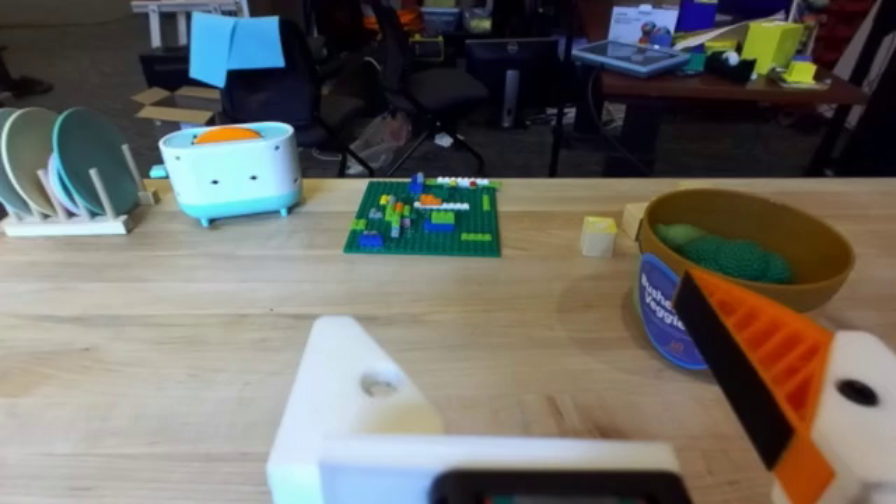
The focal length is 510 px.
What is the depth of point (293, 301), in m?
0.456
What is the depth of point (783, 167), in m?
2.584
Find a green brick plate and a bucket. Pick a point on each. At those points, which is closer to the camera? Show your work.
Green brick plate: pixel (424, 217), depth ≈ 57.3 cm
Bucket: pixel (828, 252), depth ≈ 37.3 cm
Comparison: 37.3 < 57.3
Closer to the camera: bucket
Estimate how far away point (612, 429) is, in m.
0.346
